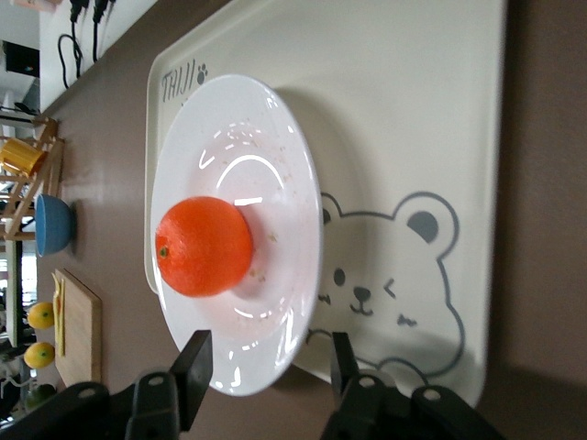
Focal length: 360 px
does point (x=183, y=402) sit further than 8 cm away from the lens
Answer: Yes.
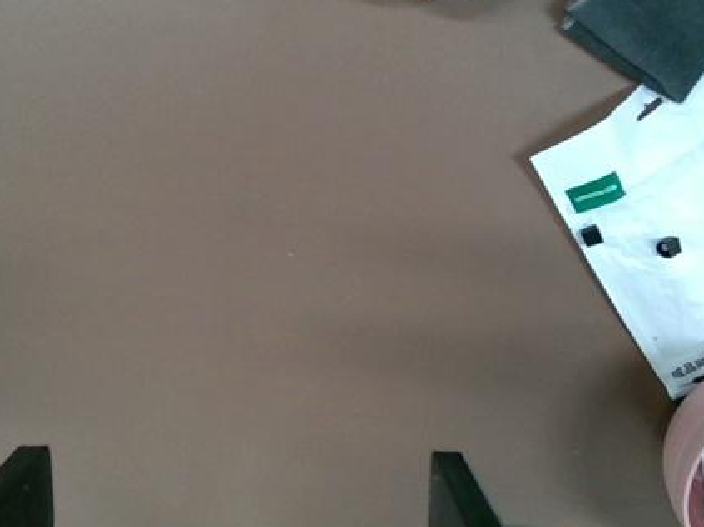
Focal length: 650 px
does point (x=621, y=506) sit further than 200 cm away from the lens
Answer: No.
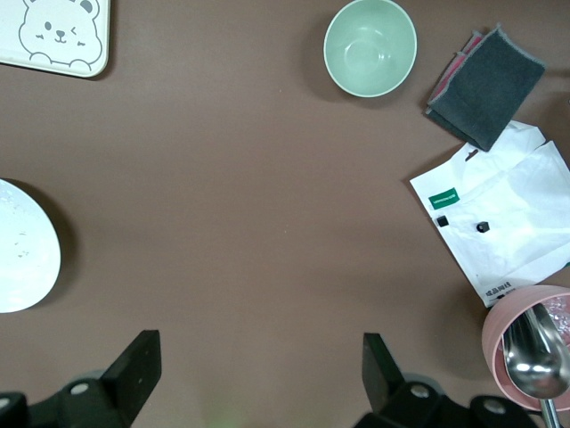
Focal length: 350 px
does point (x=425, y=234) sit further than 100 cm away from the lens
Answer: No.
